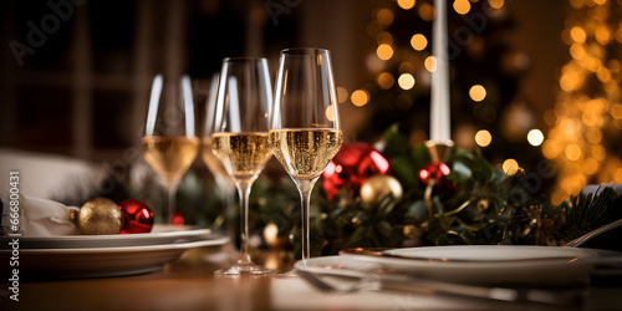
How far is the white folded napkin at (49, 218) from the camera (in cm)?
75.9
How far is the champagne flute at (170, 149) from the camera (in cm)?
116.1
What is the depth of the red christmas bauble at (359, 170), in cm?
105.0
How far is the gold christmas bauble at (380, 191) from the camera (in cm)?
94.5
